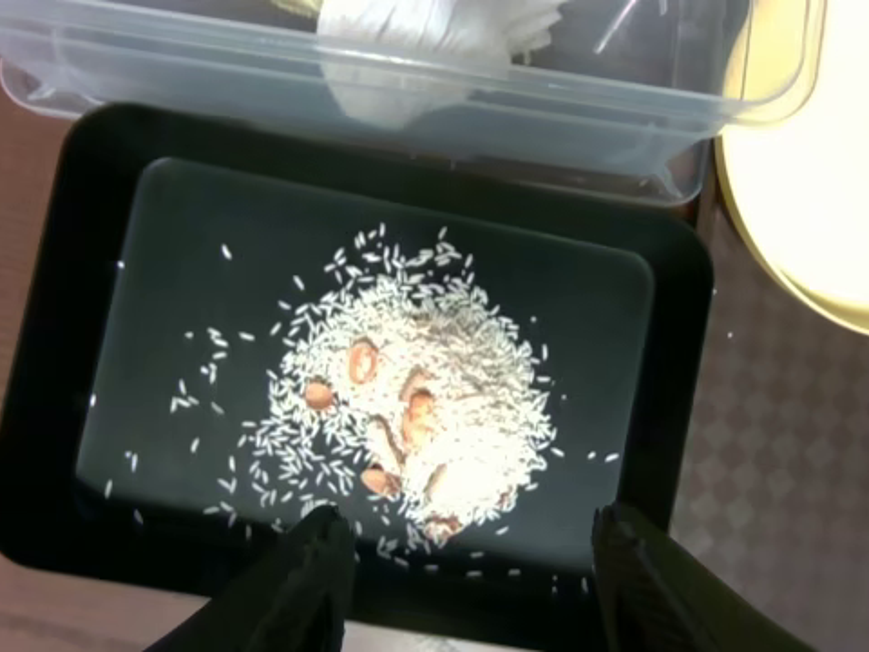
<question>What's the horizontal offset of the shallow black tray @ <53, 524> from the tool tip in this view? Use m.</question>
<answer>left: 0.176 metres</answer>
<question>Along the gripper's pointing direction, how far is the fingertip plane from the shallow black tray @ <53, 524>? Use m.</question>
<answer>approximately 0.115 metres</answer>
